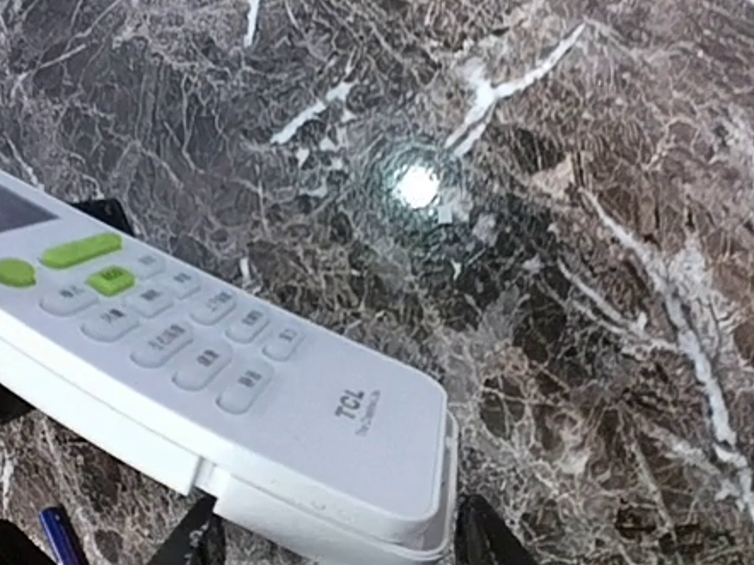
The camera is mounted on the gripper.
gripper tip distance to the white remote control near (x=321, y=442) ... 19 millimeters
